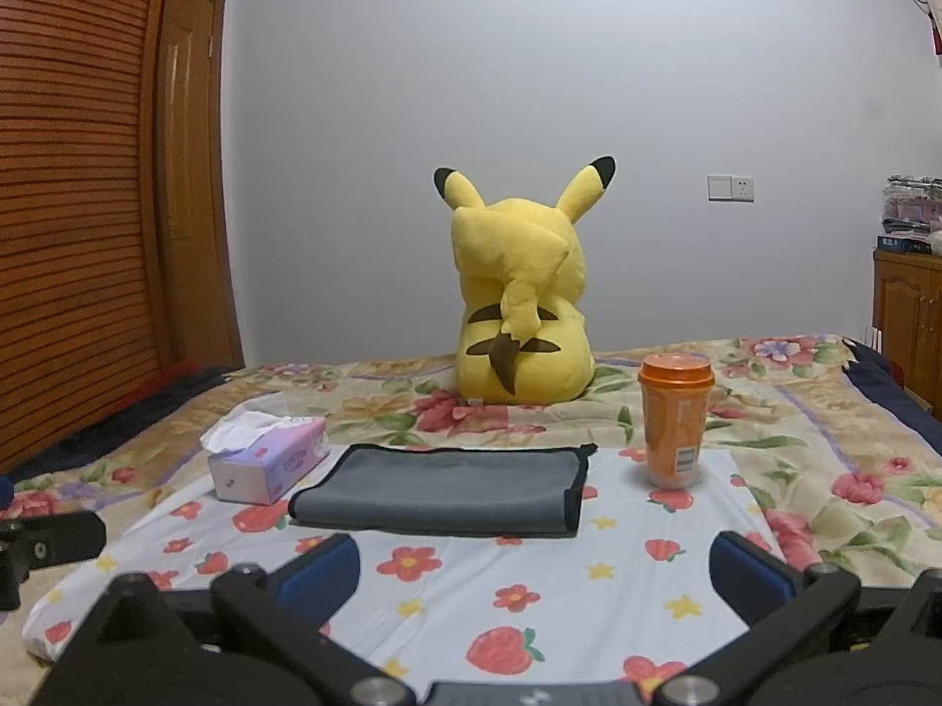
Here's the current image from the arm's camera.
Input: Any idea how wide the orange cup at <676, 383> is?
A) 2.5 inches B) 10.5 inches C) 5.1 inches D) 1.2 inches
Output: A)
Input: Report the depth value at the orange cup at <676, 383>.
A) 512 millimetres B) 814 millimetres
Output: A)
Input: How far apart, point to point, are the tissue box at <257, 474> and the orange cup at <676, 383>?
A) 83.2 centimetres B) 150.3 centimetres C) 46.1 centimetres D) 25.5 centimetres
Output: C)
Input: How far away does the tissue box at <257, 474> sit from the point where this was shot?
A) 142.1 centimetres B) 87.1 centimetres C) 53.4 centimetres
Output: C)
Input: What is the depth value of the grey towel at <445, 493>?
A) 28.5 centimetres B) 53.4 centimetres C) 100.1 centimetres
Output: B)
